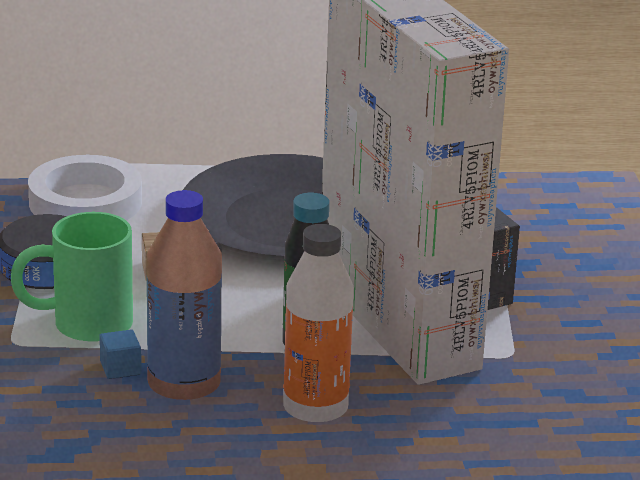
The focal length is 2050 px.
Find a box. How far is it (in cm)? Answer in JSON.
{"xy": [415, 174], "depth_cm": 164.8}
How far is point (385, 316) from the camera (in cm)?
175.1
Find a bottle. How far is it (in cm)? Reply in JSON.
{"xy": [318, 329], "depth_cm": 162.4}
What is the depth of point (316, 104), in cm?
337.1
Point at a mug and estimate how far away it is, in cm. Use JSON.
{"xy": [85, 275], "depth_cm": 173.1}
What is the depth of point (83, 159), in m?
2.010
